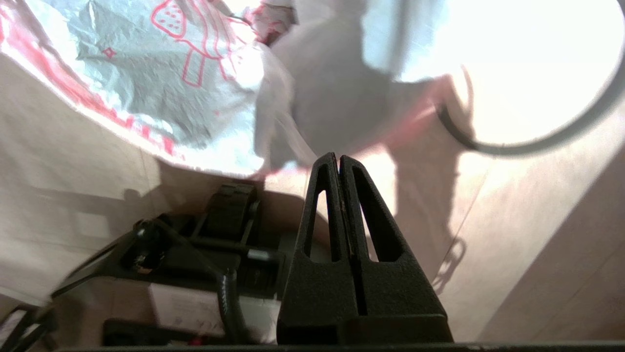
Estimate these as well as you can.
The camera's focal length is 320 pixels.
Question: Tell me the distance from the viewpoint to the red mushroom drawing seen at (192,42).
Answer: 26.2cm

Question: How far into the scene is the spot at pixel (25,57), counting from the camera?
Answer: 18.4cm

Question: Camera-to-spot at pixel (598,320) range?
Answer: 70.7cm

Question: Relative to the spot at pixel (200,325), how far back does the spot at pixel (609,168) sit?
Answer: 9.4cm

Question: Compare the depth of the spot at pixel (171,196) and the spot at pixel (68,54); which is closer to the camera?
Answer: The spot at pixel (68,54)

